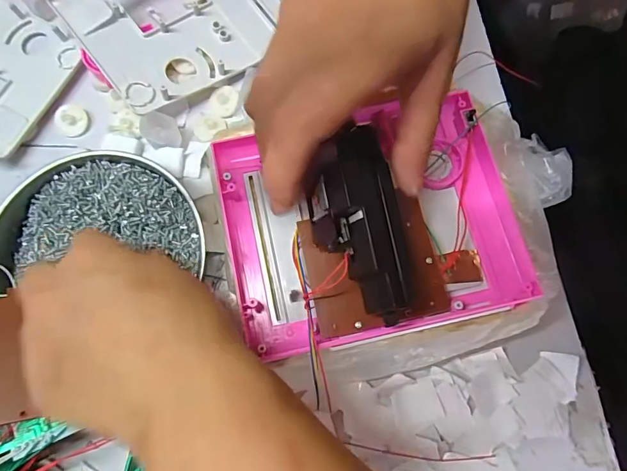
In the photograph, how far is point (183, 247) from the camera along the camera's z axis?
0.853ft

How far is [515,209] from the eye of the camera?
23.8cm

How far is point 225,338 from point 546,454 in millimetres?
208

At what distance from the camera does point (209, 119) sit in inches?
11.35

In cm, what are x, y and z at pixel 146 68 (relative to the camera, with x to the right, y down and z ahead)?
(-11.7, -11.7, 28.3)

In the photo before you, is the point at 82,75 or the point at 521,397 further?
the point at 82,75

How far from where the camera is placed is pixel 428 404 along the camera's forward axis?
23.6cm

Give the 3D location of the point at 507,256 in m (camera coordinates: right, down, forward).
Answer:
(0.112, 0.012, 0.233)

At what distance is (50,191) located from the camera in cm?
26.4

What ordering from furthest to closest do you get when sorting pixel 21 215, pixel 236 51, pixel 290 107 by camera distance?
pixel 236 51
pixel 21 215
pixel 290 107

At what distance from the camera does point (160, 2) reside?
324mm

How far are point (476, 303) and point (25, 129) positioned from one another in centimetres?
32.4

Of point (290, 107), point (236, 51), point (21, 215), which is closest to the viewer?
point (290, 107)

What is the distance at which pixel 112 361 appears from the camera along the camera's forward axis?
154 millimetres

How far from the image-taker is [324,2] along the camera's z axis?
0.17 meters

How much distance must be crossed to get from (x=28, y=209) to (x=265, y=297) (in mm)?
172

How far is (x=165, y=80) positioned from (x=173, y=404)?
0.23m

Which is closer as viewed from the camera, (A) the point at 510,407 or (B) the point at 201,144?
(A) the point at 510,407

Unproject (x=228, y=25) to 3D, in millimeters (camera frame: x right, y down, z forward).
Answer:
(-64, -158, 304)

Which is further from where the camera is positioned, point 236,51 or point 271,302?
point 236,51

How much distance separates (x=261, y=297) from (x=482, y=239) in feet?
0.44

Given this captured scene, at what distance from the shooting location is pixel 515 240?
234 mm

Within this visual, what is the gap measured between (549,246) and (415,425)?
0.421ft
